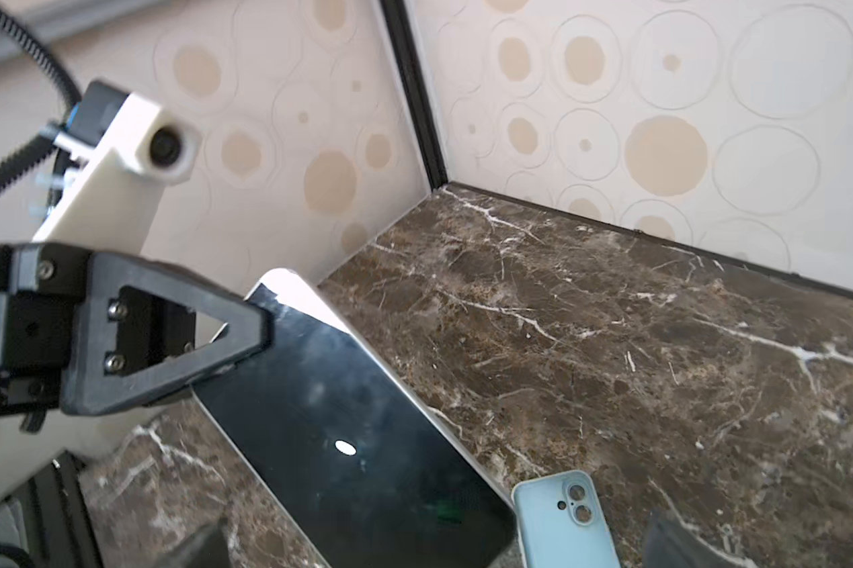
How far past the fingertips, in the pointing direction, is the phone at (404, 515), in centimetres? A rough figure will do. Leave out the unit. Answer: 6
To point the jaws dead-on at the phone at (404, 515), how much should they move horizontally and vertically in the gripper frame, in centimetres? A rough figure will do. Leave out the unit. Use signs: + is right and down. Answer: [-1, 7]
